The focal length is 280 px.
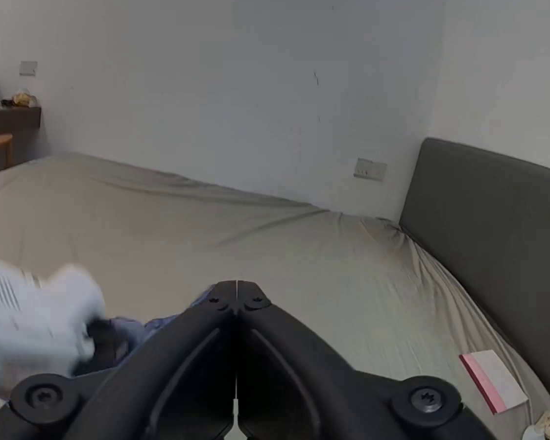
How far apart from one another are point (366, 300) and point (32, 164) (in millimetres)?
1549

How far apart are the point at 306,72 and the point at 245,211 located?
739 mm

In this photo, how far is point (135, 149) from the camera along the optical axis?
134.6cm

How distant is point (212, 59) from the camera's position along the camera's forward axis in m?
1.18

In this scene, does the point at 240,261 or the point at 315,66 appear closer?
the point at 240,261

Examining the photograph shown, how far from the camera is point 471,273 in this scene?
2.848 feet

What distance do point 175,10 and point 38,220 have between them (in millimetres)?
1188

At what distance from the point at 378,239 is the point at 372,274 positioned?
0.35 meters

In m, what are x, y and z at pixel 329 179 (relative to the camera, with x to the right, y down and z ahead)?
(0.290, -0.204, 1.438)

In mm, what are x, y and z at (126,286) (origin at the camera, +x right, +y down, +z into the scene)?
(-341, 170, 588)

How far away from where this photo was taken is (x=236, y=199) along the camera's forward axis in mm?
1307

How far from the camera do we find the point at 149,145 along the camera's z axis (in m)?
1.34

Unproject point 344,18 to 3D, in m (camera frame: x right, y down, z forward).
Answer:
(0.386, -0.978, 1.119)

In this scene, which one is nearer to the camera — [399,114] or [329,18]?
[329,18]

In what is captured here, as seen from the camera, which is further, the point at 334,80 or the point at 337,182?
the point at 337,182

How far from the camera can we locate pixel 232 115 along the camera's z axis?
4.254ft

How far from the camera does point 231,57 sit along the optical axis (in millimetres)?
1182

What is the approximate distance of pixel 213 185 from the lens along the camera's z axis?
141.3cm

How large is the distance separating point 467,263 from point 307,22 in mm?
1285

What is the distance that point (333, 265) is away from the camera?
93.8 centimetres

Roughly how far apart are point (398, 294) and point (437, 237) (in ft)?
1.50
